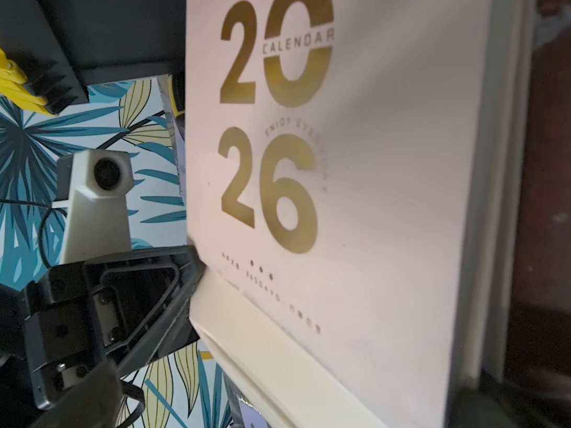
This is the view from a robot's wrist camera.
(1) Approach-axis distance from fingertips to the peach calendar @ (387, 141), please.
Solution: 2.4 cm
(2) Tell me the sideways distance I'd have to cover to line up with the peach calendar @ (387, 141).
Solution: 2.6 cm right
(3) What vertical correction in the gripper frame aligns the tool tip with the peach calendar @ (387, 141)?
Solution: 5.5 cm up
